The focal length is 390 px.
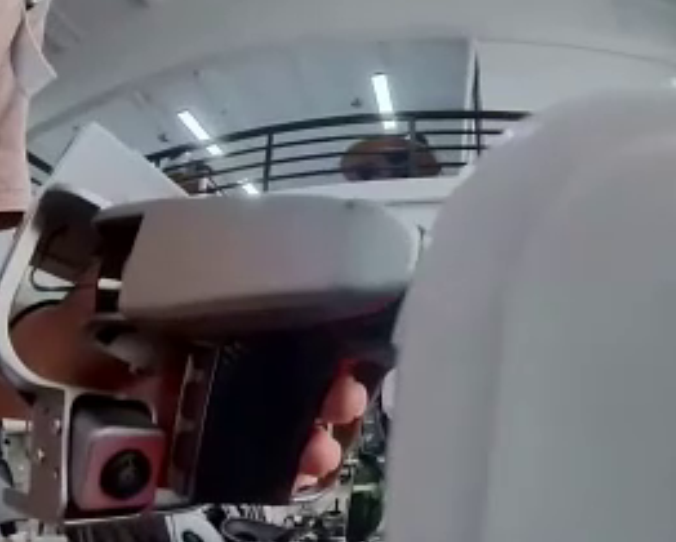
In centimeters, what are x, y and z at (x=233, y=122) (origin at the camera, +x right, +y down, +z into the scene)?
(-136.5, -188.8, 538.2)

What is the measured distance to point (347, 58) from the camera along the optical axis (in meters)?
4.34

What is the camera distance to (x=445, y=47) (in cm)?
394.4

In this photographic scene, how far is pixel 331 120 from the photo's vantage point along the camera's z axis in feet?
11.91

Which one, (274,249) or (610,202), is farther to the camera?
(274,249)

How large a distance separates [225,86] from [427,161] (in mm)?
2851

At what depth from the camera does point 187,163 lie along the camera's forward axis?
396.9cm

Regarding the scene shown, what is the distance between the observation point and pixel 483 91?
338.5 cm

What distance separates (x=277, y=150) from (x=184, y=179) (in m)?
0.93

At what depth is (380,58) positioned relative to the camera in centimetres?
426.1

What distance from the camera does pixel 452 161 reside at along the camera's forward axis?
326.3 cm

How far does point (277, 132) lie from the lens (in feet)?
11.99

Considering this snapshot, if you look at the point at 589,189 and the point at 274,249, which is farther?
the point at 274,249

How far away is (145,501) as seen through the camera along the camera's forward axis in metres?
0.10

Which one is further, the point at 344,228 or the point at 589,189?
the point at 344,228

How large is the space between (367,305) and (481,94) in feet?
12.68

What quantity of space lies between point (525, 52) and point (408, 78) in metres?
1.33

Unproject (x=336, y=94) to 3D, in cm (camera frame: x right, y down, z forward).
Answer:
(-9.6, -205.6, 481.9)

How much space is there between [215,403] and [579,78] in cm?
413.1

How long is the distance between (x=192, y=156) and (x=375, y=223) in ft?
14.21

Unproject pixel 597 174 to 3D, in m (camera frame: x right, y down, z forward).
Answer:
(0.032, -0.015, 0.045)
